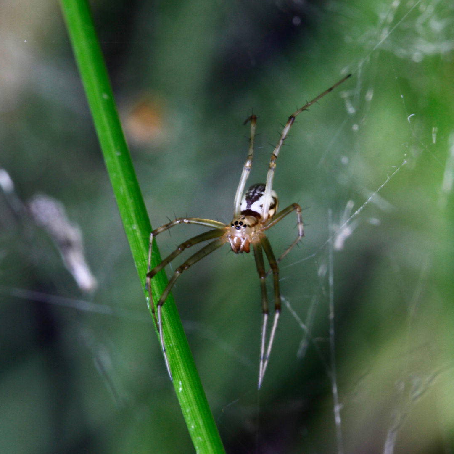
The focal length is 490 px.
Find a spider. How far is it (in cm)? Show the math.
Pixel: (240, 239)
Endpoints: (171, 379), (349, 74)
Size in pixels = √((349 − 171)² + (379 − 74)²) = 353 px
Real size ≈ 2.2 cm
Depth = focal length × real size / size in pixels = 490 × 2.2 / 353 = 3.1 cm
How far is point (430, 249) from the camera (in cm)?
3.4
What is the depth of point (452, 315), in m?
0.031
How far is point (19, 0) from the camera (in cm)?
3.4
